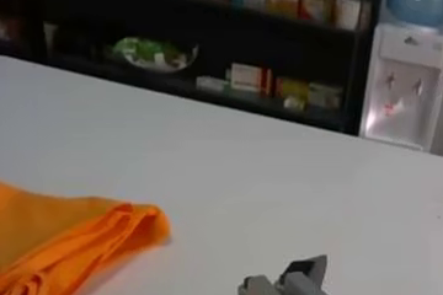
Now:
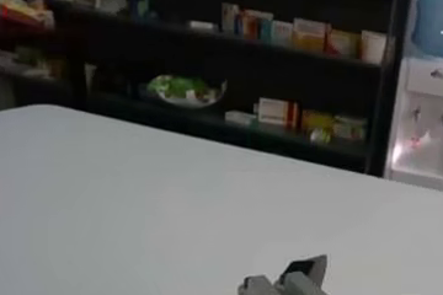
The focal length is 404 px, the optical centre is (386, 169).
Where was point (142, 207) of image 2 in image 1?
[98, 154]
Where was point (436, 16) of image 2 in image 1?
out of view
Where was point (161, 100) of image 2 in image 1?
[128, 63]
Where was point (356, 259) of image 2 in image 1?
[311, 205]
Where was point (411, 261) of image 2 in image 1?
[366, 207]
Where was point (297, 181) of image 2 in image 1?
[259, 135]
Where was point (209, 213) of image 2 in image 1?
[168, 161]
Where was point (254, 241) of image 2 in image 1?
[211, 187]
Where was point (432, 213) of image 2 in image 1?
[391, 167]
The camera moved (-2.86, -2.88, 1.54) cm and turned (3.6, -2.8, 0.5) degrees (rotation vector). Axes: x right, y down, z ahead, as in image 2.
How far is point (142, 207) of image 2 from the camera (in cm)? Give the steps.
In image 1: (98, 154)
Lens distortion: small
Without the rotation = (98, 154) rotated by (-3.6, 2.8, -0.5) degrees = (127, 182)
Parallax in y = 182 - 207 = -25 px
Pixels from centre = 182 - 169 = 13 px
Depth = (focal length · move down - pixels from centre · move ahead) / parallax = (404 · (-2.88) - 13 · 1.54) / (-25) = (-1163.52 - 20.02) / (-25) = -1183.54 / (-25) = 47.3 cm
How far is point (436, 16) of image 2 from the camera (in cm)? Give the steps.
In image 1: out of view, so can't triangulate
Estimated depth ≈ 149.9 cm
